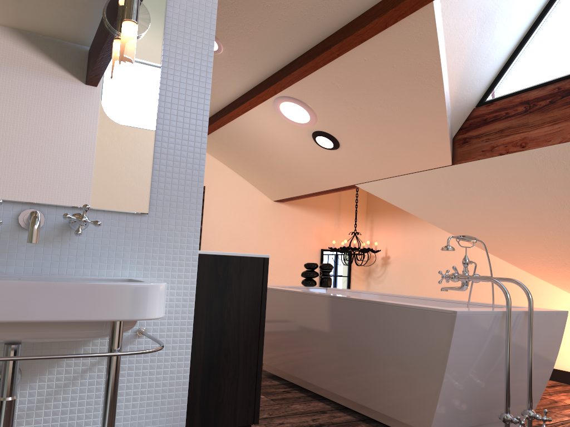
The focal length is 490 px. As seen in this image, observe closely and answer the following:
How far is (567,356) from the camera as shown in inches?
154

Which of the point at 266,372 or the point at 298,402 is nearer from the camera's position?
the point at 298,402

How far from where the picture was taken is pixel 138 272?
4.72 ft

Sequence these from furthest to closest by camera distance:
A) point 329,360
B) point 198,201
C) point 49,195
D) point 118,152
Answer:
point 329,360, point 198,201, point 118,152, point 49,195

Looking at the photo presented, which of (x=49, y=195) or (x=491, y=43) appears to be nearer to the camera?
(x=49, y=195)

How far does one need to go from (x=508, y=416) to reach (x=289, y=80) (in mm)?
2331

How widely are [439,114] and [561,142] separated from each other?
0.68 metres

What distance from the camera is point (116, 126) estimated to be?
4.65ft

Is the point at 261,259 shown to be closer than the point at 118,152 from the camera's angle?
No

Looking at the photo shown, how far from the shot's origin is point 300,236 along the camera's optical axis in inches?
227

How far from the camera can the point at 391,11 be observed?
2.37 m

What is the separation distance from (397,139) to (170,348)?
2.45m

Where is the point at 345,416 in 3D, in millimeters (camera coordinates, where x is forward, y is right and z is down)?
(2741, 339, 1021)

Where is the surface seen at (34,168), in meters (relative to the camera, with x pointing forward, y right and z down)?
(1.30, -0.66, -0.17)

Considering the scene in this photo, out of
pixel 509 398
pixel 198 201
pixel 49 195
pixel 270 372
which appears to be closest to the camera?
pixel 49 195

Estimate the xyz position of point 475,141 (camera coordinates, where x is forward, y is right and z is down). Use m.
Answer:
(3.22, 1.24, -0.60)

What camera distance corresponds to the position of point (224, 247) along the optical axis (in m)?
5.29

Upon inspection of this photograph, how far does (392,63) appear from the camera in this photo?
2.80m

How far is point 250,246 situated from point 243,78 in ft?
7.34

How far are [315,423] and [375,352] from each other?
50 cm

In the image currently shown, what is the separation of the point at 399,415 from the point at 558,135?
5.72ft

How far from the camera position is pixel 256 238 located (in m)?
5.49

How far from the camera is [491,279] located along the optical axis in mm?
2297
